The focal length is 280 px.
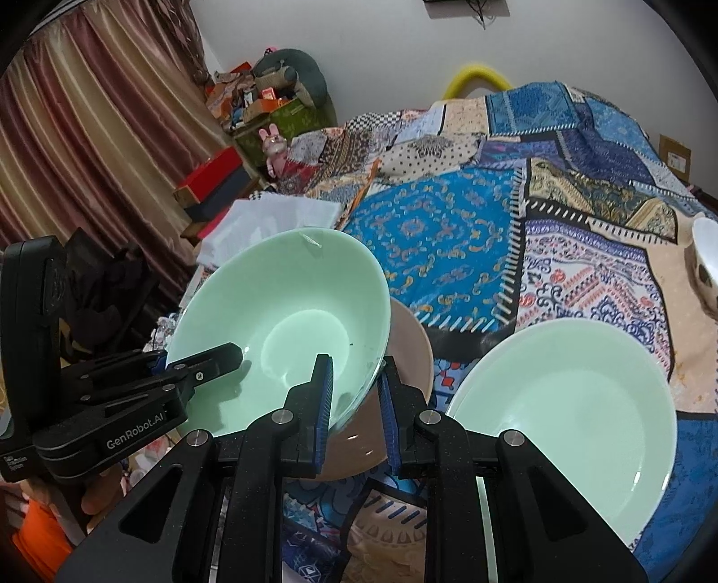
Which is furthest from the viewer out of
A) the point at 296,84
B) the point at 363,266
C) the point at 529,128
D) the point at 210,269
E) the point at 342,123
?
the point at 342,123

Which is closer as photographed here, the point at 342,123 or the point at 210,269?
the point at 210,269

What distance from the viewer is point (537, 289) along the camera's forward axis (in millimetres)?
200

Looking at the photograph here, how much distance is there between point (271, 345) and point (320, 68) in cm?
180.0

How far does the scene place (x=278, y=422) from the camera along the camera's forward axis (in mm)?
75

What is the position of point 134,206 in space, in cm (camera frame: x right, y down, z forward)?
(-118.3, -49.8, 111.5)

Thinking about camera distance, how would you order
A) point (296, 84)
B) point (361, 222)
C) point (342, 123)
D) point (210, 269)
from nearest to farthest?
point (361, 222)
point (210, 269)
point (296, 84)
point (342, 123)

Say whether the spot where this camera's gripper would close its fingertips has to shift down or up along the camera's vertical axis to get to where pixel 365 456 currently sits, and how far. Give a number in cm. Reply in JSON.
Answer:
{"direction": "down", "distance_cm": 5.8}

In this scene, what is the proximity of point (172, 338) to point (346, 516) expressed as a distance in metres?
0.17

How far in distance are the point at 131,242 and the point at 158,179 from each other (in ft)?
1.48

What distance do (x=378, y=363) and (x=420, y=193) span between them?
0.32 m

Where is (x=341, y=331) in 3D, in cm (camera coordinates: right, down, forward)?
(-0.6, 2.0, 17.0)

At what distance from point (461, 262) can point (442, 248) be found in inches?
1.25

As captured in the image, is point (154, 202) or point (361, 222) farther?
point (154, 202)

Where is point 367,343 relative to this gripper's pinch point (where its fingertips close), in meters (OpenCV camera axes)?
(0.007, -0.013, 0.013)

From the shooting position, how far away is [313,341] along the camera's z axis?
0.571ft

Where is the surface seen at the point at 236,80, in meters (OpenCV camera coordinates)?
(-0.762, -1.444, 1.305)

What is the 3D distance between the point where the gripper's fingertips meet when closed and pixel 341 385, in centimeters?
2.4

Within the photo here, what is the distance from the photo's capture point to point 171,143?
3.936 ft

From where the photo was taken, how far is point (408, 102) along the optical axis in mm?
1296

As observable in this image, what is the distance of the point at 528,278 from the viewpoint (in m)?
0.21

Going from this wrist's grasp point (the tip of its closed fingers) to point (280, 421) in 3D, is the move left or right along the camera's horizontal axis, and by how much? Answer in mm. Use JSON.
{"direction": "left", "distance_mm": 22}

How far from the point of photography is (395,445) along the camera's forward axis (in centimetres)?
7.2

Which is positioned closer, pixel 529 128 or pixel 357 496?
pixel 357 496

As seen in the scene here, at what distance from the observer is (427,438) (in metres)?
0.07

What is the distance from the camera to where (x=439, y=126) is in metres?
0.63

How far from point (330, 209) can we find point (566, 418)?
24.73 inches
